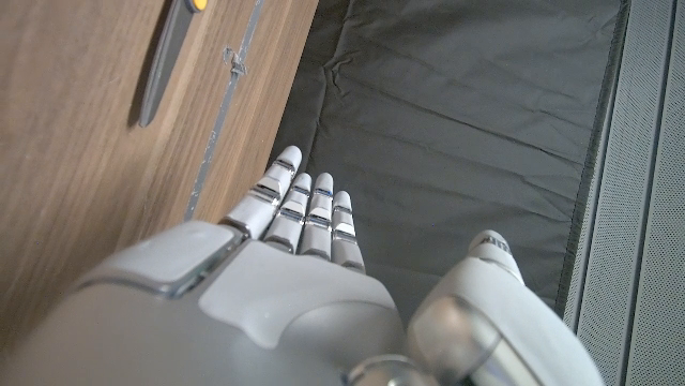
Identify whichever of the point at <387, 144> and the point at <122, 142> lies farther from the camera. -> The point at <387, 144>
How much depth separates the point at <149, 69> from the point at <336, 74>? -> 0.407 metres
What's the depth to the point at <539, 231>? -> 0.634 metres
